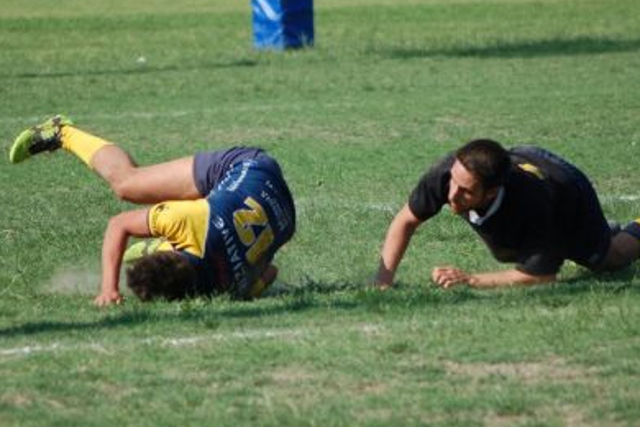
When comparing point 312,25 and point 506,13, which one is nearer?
point 312,25

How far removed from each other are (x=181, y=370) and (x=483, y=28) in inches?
1450

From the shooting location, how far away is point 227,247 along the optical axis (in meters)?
17.6

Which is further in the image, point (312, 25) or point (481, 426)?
point (312, 25)

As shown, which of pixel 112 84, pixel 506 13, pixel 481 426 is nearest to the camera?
pixel 481 426

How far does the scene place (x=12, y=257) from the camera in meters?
20.5

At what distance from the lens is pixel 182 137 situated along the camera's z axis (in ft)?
101

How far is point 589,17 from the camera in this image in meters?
54.1

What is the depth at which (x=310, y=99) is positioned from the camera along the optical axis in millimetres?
35849

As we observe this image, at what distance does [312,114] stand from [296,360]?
1879cm

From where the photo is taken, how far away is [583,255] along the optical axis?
18536 mm

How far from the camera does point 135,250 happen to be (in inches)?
747

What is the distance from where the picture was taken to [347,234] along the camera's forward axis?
71.8ft

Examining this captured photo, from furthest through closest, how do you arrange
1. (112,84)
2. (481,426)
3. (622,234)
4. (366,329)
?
(112,84)
(622,234)
(366,329)
(481,426)

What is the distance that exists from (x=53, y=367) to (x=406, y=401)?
1913mm

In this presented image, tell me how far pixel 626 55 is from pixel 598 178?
17.3 meters

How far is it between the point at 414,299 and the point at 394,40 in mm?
31148

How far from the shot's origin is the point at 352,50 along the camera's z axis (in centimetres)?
4586

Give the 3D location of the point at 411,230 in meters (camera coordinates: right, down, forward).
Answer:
(0.47, 0.09, 18.03)

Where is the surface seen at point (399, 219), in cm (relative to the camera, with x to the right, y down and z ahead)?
(41, 3, 1805)

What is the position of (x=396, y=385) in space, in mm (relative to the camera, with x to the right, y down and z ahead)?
(305, 686, 14037)

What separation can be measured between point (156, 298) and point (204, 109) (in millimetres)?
17164
